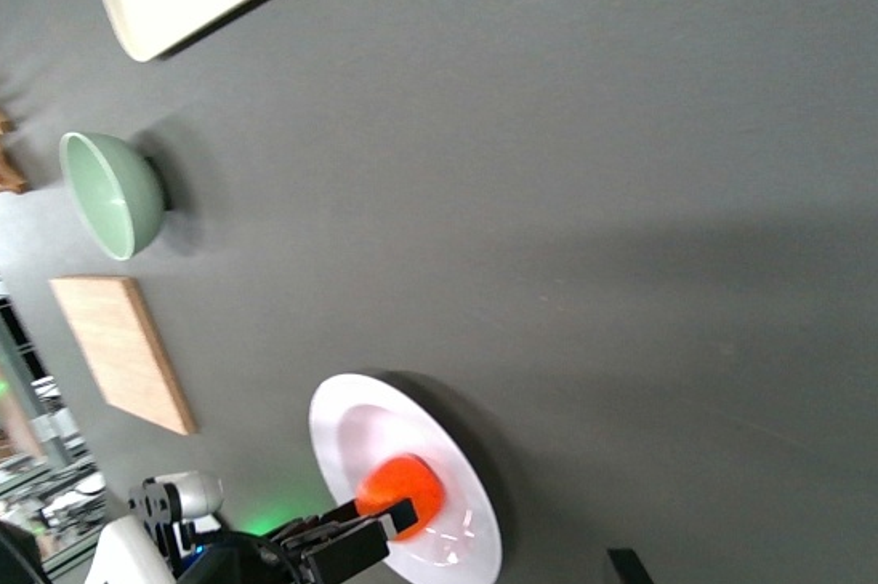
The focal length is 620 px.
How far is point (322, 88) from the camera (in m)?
0.43
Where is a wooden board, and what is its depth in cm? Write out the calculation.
Position in the image: (104, 309)
Edge pixels: (91, 278), (151, 421)
Span in the image = √((151 - 91)² + (421 - 278)²) = 155 px
True span ≈ 23.7 cm
Distance from the camera = focal length · true span / span in the image = 620 · 23.7 / 155 = 94.8 cm
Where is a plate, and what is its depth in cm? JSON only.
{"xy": [366, 424], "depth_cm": 54.8}
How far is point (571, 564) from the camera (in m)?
0.46
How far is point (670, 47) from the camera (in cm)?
27.1
